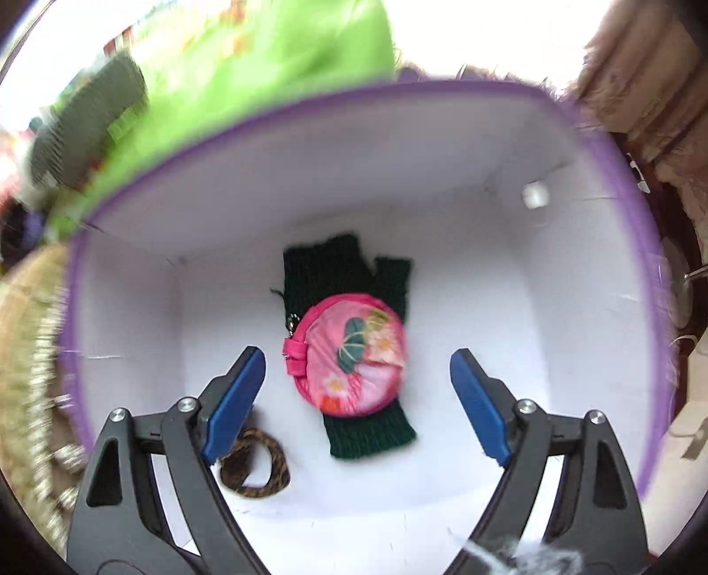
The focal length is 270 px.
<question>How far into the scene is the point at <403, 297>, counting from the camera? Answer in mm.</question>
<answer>188 mm</answer>
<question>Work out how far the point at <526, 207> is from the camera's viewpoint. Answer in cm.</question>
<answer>15.8 cm</answer>
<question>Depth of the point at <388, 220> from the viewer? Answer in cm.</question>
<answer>20.4 cm</answer>
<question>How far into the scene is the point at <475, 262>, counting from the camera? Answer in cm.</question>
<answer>19.2 cm</answer>
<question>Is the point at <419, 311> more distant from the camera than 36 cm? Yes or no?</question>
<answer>no</answer>
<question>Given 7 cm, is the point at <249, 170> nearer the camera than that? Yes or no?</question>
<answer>no</answer>
